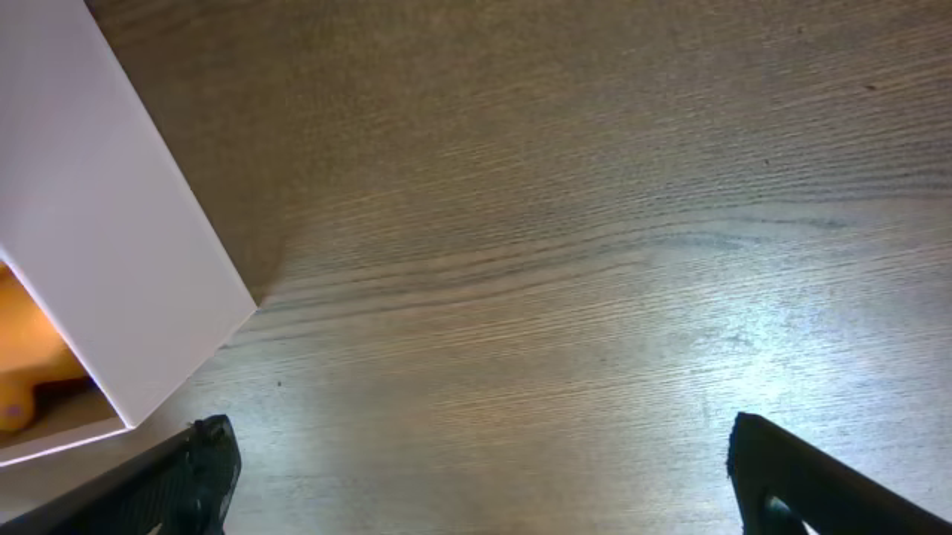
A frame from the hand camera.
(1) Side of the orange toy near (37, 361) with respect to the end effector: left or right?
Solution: Left
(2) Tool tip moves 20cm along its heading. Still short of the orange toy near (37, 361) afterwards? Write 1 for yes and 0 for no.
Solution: 0
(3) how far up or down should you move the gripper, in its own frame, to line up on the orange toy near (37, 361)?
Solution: 6.8cm down
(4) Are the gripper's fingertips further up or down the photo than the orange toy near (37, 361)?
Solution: Down
